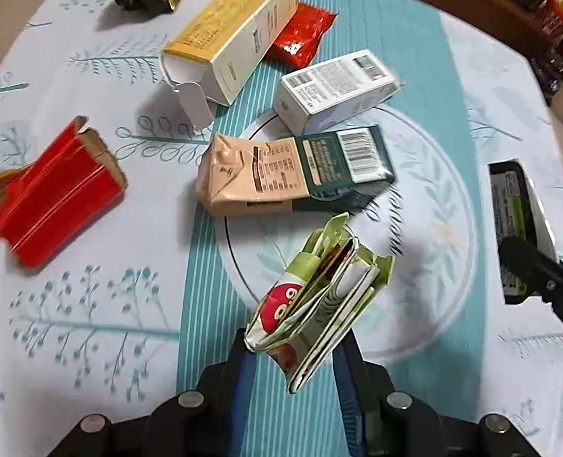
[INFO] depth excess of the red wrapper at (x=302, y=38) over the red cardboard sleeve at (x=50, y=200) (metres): 0.083
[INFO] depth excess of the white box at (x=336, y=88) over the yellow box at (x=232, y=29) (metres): 0.031
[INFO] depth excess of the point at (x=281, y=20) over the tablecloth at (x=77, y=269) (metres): 0.038
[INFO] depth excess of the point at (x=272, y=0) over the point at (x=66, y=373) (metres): 0.027
